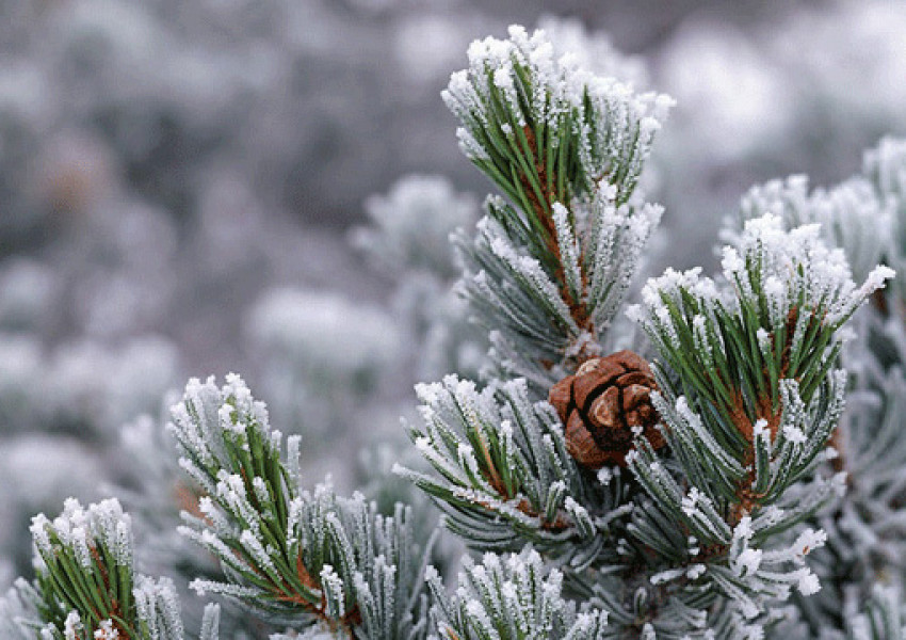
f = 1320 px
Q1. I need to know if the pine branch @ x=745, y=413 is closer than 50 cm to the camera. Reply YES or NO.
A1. YES

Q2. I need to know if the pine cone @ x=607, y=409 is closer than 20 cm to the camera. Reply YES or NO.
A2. NO

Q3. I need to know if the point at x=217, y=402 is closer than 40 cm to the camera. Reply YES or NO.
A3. YES

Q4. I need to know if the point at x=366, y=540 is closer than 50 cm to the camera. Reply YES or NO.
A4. YES

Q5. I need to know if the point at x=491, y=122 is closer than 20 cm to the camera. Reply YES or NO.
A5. NO

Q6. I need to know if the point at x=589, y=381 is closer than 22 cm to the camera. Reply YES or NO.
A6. NO

